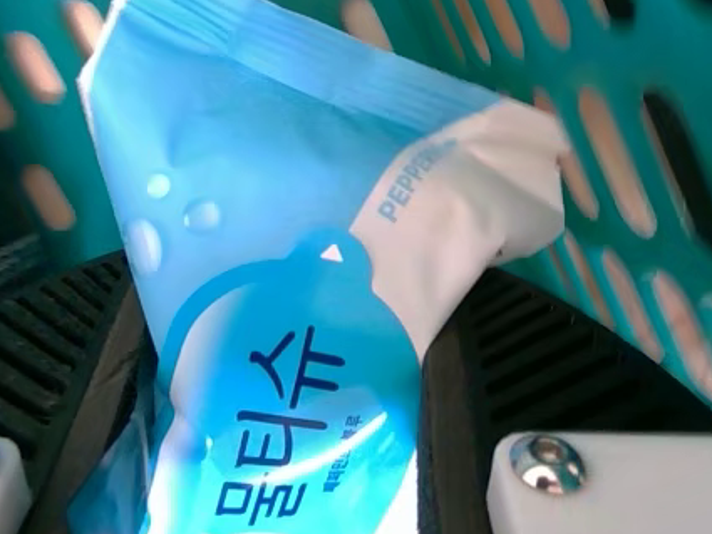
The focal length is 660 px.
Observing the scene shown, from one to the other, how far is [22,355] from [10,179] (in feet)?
0.42

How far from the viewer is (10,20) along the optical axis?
0.18 m

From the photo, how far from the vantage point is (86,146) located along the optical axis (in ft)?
0.63

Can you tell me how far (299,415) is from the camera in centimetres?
9.9

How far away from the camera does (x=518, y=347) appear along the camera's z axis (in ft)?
0.31

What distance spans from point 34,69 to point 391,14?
4.18 inches

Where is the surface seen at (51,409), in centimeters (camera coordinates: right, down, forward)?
(-3.8, 1.8, 8.1)

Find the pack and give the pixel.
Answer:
[285,369]

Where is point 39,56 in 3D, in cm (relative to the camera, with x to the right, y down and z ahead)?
(-9.3, -6.2, 18.3)

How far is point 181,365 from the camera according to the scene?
95 mm

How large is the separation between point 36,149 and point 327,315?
0.14 metres

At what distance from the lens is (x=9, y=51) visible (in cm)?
18.3

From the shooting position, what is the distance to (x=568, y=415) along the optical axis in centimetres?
8.4

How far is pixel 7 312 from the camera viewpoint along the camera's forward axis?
3.78 inches
